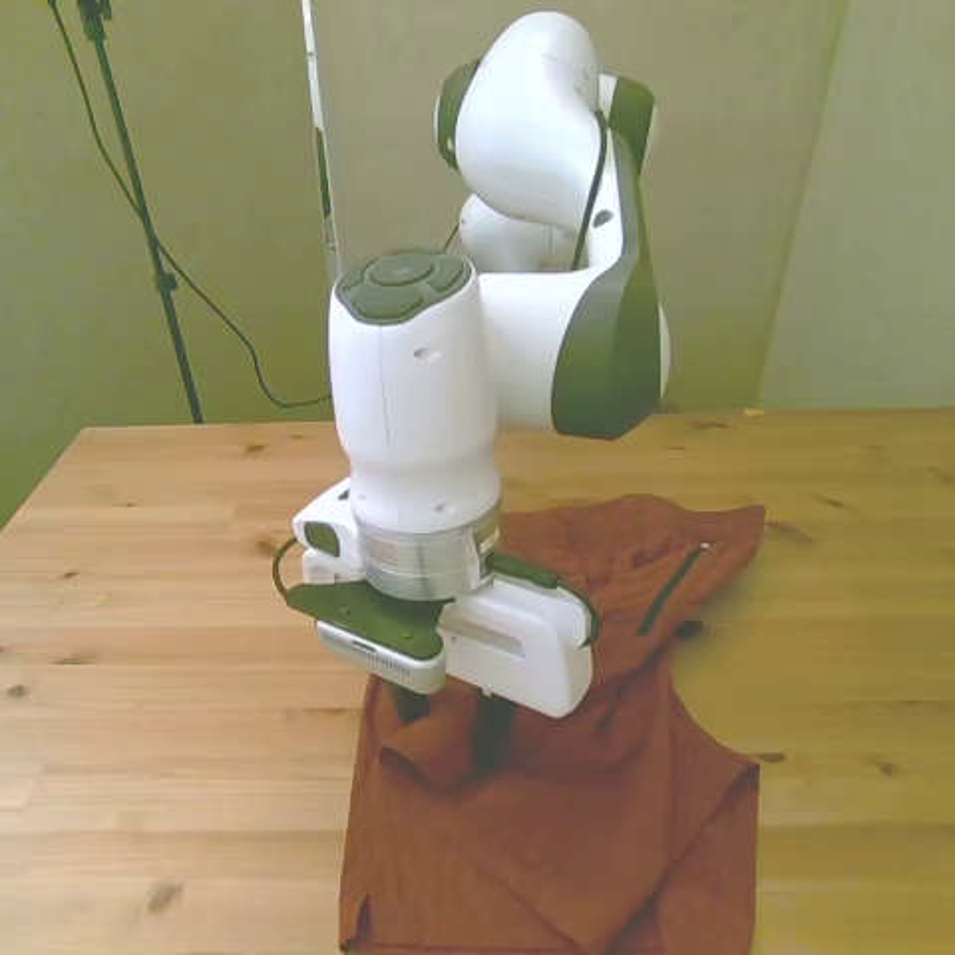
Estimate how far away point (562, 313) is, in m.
0.44
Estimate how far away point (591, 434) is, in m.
0.46
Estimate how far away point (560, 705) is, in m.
0.45
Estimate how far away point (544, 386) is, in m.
0.44
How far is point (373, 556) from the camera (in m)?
0.44
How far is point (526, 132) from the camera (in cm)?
55.6
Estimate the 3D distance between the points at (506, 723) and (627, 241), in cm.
31.8
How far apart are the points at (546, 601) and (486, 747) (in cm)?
14.2
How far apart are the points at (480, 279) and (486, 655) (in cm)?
22.2
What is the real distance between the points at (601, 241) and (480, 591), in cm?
22.8
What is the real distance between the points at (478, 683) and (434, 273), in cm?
24.8
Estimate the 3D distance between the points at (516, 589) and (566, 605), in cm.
3.1
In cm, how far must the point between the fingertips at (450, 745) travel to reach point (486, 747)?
5.3
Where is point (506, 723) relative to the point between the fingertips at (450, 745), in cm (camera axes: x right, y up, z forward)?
3.6, 2.9, -4.1
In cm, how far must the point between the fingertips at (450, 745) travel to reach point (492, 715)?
8.2
